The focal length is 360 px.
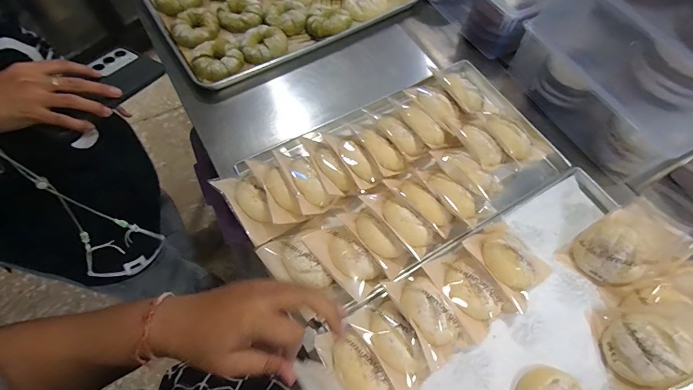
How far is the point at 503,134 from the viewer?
676 millimetres

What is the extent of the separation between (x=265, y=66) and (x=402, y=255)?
1.662 feet

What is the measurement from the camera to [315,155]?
64.0cm

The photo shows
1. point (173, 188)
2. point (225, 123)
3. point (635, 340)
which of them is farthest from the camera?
point (173, 188)

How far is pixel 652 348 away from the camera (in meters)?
0.50

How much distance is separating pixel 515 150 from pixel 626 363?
0.38m

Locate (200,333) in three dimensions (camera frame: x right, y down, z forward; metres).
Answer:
(-0.111, 0.106, 0.275)

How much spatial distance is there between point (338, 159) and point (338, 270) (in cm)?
19.3

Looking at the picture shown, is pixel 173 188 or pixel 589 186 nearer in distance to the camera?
pixel 589 186

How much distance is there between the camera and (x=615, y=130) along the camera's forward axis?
0.67 m

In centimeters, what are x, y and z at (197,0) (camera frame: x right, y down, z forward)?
(-37.0, -48.4, 89.6)

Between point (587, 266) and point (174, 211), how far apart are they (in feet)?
3.39

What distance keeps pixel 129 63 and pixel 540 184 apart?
71.4 centimetres

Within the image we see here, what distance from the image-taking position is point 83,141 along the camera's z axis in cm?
62.2

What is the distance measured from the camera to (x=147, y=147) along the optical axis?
1.58m

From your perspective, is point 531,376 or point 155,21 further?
point 155,21

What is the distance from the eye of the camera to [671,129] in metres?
0.61

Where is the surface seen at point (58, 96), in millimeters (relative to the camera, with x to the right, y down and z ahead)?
(-320, -110, 401)

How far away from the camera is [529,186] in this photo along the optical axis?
0.69 metres

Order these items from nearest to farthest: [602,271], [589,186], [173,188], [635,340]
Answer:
[635,340] → [602,271] → [589,186] → [173,188]

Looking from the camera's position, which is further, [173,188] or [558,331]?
[173,188]

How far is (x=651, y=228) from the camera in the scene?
0.56 metres

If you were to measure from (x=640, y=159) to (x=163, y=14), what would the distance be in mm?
1056
